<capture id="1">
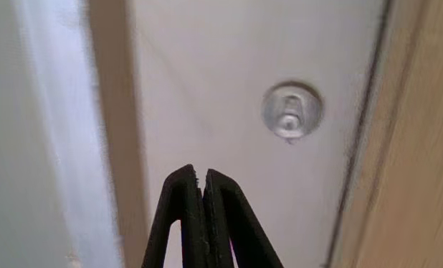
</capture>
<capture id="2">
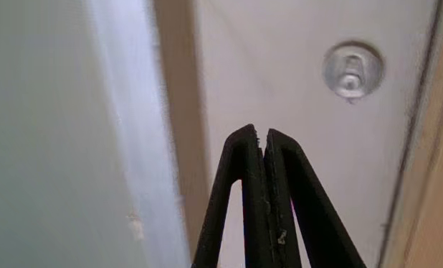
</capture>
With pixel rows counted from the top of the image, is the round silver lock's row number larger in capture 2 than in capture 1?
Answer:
no
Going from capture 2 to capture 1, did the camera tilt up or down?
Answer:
up
